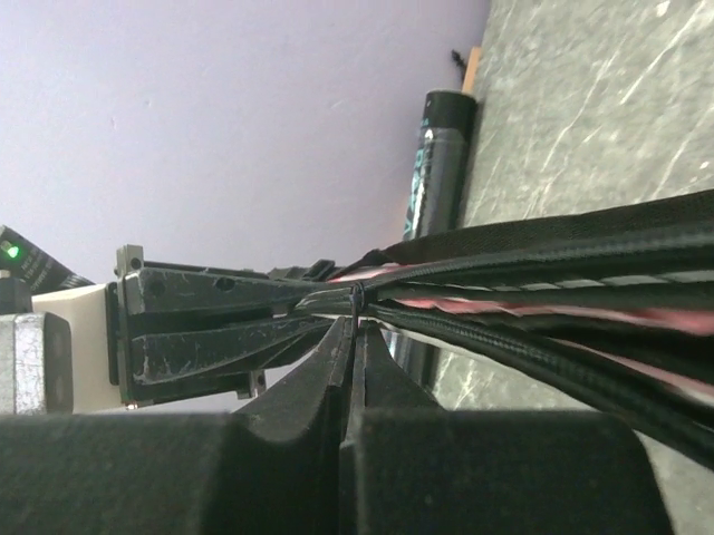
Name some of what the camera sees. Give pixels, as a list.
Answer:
- bag (630,278)

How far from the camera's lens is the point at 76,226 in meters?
0.645

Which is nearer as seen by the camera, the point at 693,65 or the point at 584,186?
the point at 693,65

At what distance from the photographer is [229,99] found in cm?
64.5

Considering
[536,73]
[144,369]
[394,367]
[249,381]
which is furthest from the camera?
[536,73]

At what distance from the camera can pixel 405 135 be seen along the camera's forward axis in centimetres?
70.1

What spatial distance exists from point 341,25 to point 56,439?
0.702 meters

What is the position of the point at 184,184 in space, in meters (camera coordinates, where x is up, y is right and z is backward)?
(0.112, -0.231, -0.659)

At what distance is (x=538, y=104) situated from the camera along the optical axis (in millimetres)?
488

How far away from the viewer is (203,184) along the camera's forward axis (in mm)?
664

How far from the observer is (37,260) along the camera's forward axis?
27.5 centimetres

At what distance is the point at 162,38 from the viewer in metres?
0.612

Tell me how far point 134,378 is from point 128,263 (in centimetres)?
5.7

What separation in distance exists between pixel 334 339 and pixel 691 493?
0.274 m

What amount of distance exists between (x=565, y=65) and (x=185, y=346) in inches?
16.62

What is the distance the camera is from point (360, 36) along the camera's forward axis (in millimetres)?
656

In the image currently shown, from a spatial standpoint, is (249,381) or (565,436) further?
(249,381)

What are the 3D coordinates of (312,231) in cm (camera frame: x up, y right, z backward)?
(5.3, -6.3, -70.8)
